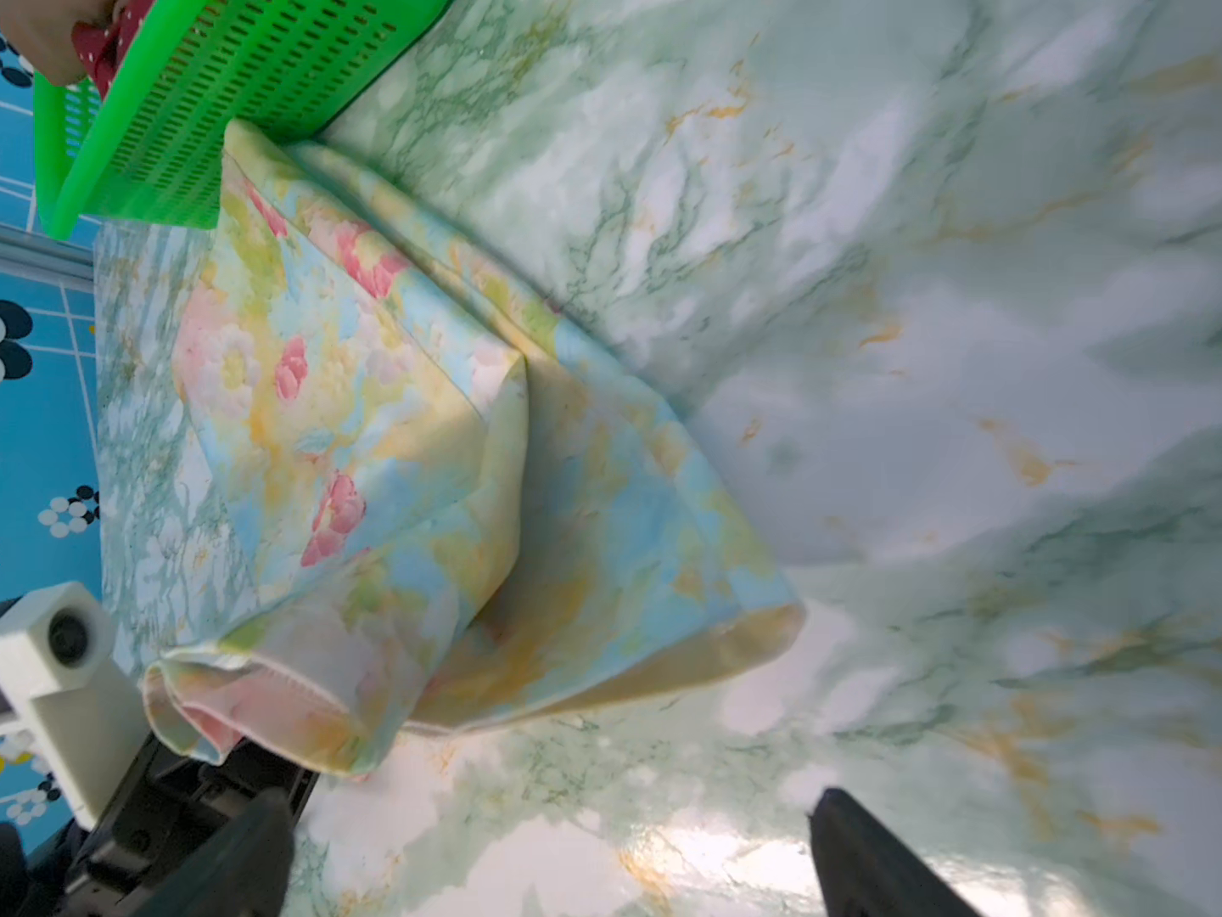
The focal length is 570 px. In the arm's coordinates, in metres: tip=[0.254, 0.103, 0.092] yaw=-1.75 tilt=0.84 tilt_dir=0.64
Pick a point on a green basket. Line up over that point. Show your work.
Green basket: at (264, 61)
Going straight down, the gripper lands at: (735, 709)
Gap right in the image ~ -0.192 m
Gap up in the image ~ 0.247 m
Image right, in the arm's axes = (cos(yaw), sin(yaw)) = (cos(-1.75), sin(-1.75)) = (-0.178, -0.984)
Image up, in the arm's axes = (-sin(yaw), cos(yaw)) = (0.984, -0.178)
Move = gap right * image right + gap up * image up = -0.192 * (-0.178, -0.984) + 0.247 * (0.984, -0.178) = (0.277, 0.145) m
Goal = tip + move = (0.254, 0.103) + (0.277, 0.145) = (0.531, 0.248) m
Length of the move = sqrt(0.277**2 + 0.145**2) = 0.313 m
Lined up already (within 0.02 m)? 0.313 >= 0.02, so no
